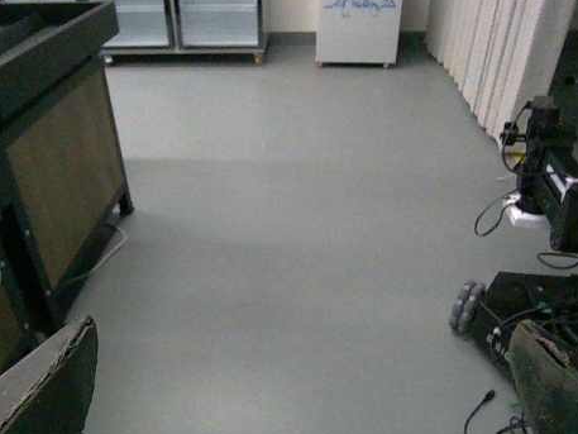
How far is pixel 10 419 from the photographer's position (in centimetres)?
6.8

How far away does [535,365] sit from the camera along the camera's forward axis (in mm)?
94

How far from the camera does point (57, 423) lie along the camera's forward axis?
80mm

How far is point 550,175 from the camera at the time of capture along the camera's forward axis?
97.6 cm

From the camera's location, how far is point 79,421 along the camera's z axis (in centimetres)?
8.7

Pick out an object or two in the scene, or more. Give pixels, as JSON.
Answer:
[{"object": "dark wooden stand", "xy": [48, 129]}]
